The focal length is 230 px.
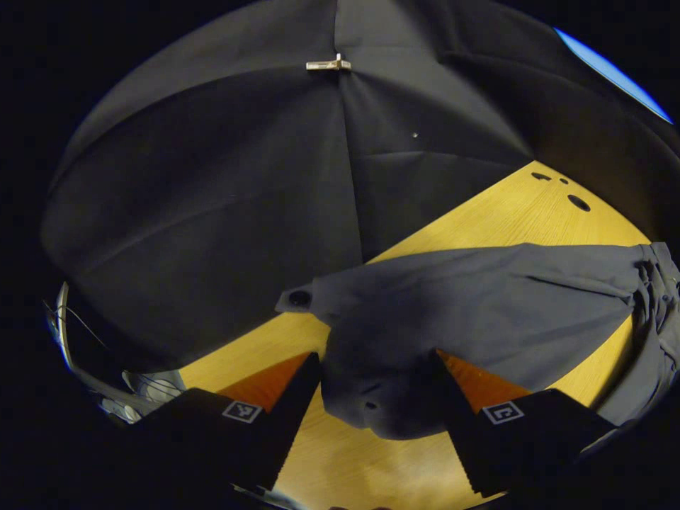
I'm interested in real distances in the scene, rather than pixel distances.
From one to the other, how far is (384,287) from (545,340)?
0.479 feet

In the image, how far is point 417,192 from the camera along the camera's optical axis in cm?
57.2

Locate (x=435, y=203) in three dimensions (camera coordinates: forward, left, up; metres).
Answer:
(0.591, -0.270, 0.170)

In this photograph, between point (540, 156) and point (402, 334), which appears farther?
point (540, 156)

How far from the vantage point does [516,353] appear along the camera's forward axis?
0.112m

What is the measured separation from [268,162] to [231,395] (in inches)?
18.36

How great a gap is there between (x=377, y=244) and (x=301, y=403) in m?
0.598

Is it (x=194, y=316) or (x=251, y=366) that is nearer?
(x=251, y=366)

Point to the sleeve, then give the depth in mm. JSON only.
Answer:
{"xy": [489, 297], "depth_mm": 152}

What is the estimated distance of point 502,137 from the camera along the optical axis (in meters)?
0.371

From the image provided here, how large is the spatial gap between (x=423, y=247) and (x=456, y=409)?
17.0cm

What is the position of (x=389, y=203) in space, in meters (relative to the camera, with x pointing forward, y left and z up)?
(0.591, -0.131, 0.159)

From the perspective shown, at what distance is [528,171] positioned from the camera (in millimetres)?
331

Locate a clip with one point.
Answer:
[328,64]

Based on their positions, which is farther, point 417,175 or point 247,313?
point 247,313

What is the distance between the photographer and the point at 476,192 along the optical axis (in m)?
0.520

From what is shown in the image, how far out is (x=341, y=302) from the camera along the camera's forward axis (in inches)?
6.50

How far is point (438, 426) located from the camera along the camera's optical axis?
0.089m

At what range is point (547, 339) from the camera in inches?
4.33
